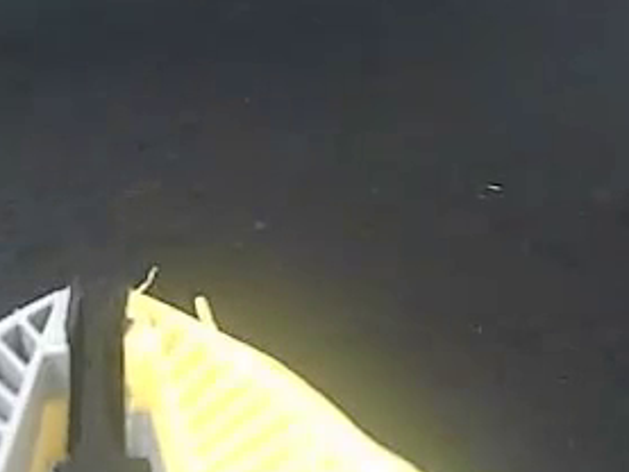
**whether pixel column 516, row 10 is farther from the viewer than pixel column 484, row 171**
yes

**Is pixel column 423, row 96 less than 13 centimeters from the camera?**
no

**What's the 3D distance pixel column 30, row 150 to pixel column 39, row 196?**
1.9 centimeters

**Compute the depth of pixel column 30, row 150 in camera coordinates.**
29.4 centimeters

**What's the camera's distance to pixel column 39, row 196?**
28.2 centimeters

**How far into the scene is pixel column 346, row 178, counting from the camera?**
29.5 centimeters

